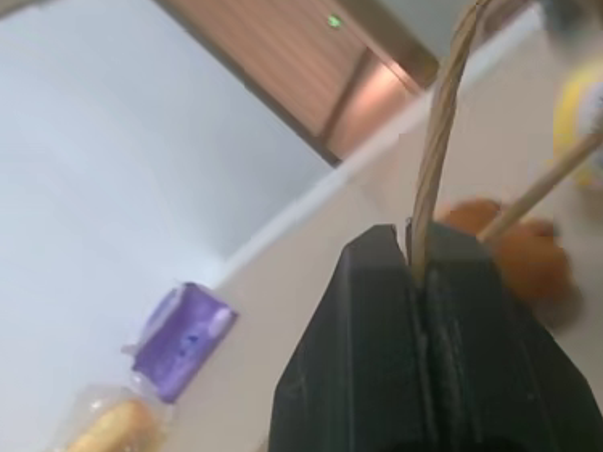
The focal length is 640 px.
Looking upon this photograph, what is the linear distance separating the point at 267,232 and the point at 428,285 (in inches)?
34.42

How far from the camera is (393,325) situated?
6.7cm

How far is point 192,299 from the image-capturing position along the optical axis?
74.5 cm

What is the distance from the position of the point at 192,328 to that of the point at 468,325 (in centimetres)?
69.5

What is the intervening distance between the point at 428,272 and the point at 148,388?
27.12 inches

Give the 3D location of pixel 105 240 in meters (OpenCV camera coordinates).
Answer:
(-0.267, 0.019, 0.887)

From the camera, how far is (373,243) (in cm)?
8.3

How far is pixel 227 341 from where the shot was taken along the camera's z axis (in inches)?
28.39

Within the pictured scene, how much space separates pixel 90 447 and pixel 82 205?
0.376 metres

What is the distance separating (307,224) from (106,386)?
1.037ft

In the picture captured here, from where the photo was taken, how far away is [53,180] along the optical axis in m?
0.882

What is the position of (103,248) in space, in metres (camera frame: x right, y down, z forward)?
(-0.267, 0.030, 0.880)

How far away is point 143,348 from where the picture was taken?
0.731 meters

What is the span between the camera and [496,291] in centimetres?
7.0

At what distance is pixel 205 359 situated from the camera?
73.5 centimetres

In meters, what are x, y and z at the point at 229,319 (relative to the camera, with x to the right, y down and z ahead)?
(-0.084, 0.109, 0.755)

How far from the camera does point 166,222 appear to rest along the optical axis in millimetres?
970

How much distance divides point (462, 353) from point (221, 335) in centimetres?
69.8
